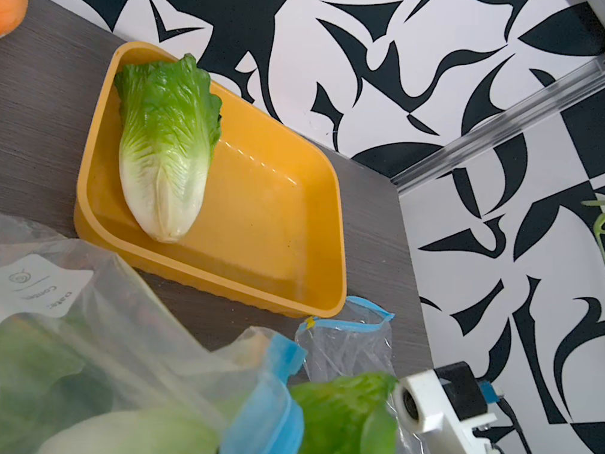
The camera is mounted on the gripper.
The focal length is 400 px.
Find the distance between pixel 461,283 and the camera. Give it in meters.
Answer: roughly 0.815 meters
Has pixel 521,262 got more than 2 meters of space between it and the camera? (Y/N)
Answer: N
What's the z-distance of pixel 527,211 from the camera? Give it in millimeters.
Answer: roughly 767 millimeters
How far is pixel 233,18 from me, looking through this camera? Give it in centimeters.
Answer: roughly 54.4 centimeters
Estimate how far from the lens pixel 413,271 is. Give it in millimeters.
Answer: roughly 835 millimeters
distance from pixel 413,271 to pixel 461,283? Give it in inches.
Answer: roughly 3.3 inches
